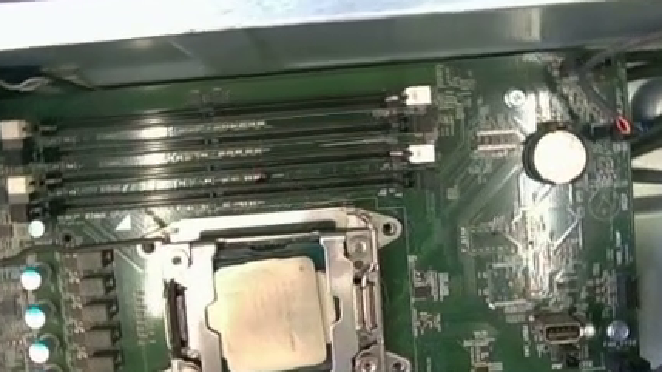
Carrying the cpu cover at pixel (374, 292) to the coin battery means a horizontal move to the right in the frame.
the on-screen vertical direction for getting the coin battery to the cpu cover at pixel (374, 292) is down
